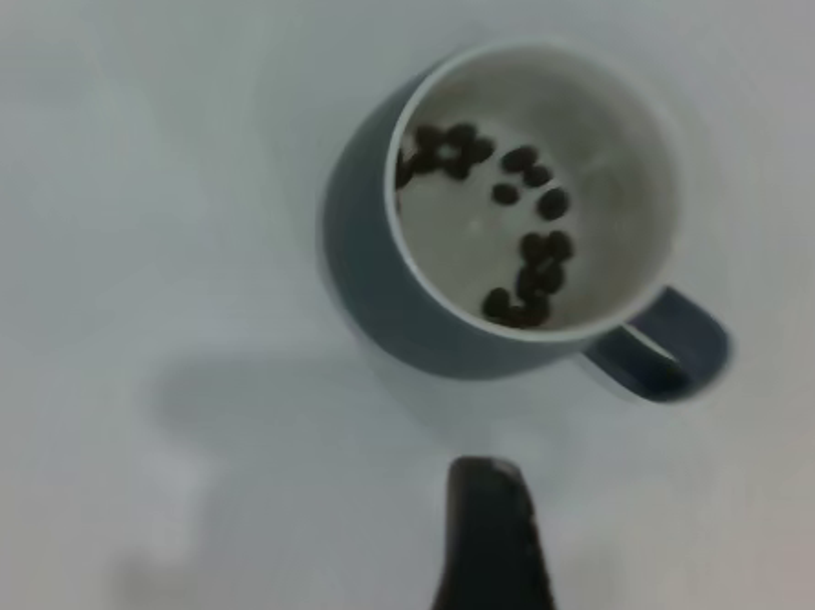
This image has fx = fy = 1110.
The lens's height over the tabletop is 35 centimeters.
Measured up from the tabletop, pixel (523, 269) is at 2 centimeters.
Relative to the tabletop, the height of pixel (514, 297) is 2 centimeters.
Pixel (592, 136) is 7 centimeters above the tabletop.
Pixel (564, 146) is 5 centimeters above the tabletop.
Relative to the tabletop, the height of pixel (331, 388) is 0 centimeters.
